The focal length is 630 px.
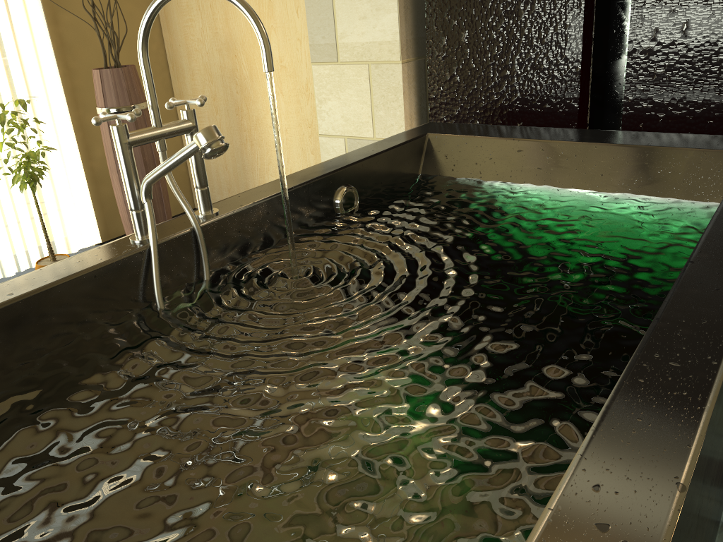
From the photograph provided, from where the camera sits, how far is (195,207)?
160 inches

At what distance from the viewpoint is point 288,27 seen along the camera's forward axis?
3109mm

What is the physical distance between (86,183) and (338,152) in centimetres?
152

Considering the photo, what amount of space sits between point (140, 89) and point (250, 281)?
1834 millimetres

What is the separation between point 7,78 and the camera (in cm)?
300

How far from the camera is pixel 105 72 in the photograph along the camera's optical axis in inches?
104

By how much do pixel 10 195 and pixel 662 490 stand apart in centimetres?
328

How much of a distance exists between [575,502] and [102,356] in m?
0.82

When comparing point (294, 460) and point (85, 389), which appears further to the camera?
point (85, 389)

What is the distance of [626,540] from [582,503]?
5 cm

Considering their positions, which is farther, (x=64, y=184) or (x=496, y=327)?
(x=64, y=184)

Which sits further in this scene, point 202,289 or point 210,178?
point 210,178

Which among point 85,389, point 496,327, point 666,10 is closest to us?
point 85,389

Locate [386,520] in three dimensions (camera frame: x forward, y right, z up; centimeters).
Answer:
(67, 3, -28)

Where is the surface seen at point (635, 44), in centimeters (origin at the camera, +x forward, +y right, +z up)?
(195, 85, 68)

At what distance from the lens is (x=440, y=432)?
80 centimetres

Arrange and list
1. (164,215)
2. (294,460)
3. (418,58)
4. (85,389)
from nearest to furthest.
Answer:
(294,460)
(85,389)
(418,58)
(164,215)

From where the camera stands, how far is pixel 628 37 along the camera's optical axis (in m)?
1.95

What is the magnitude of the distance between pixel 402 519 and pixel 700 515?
0.37 meters

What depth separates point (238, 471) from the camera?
759 mm

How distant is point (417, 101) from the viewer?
2.58 meters

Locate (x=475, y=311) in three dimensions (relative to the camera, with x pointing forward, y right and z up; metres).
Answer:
(1.10, 0.20, -0.09)

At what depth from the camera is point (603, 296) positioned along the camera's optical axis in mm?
1107
